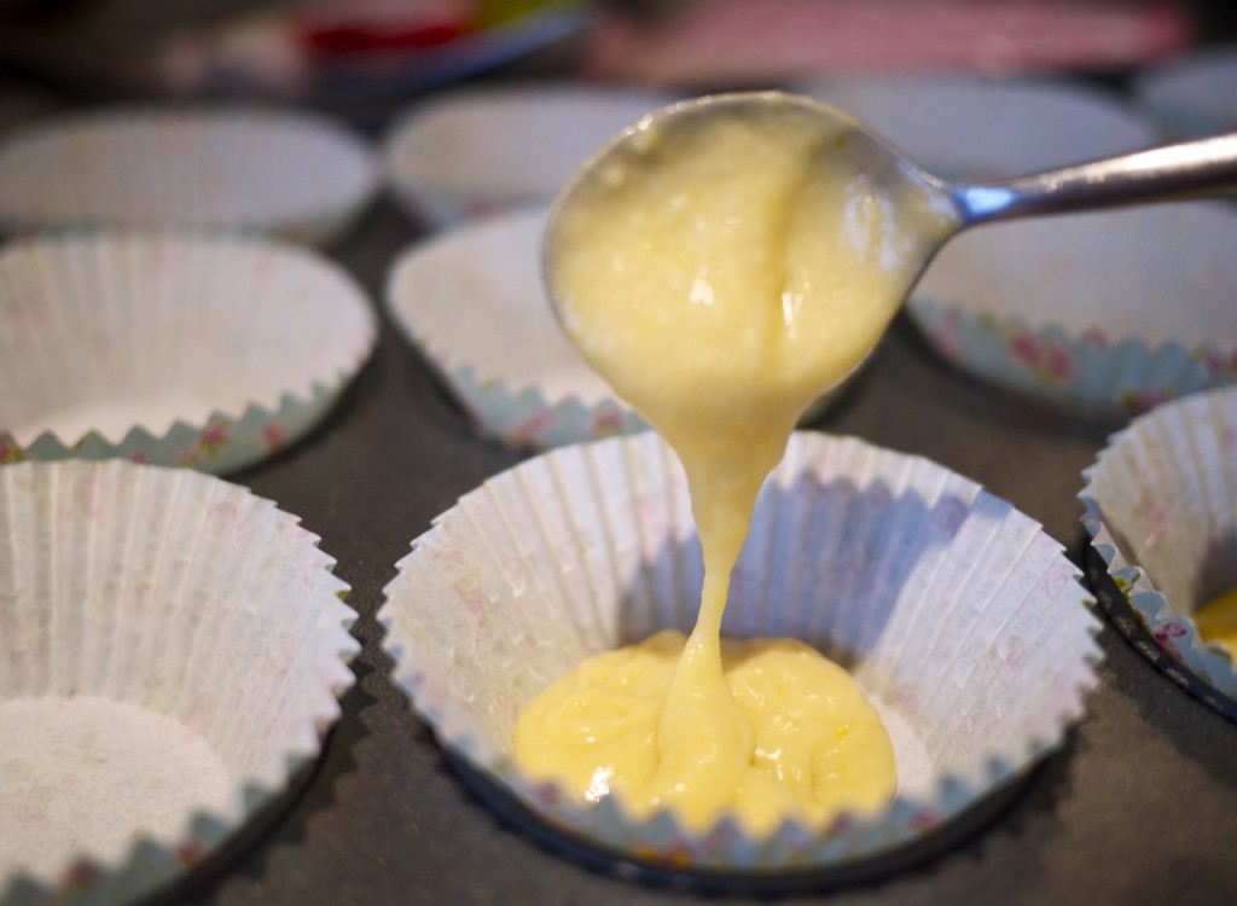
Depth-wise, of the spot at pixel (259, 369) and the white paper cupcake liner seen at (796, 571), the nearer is the white paper cupcake liner seen at (796, 571).
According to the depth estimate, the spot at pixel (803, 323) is 17.3 cm from the camera.
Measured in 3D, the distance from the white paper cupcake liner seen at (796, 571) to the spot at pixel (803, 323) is 3.2 cm.
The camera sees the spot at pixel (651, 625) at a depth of 19.6 cm.
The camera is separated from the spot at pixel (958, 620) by 18.3 cm.
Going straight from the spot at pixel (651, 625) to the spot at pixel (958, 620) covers 3.2 cm.
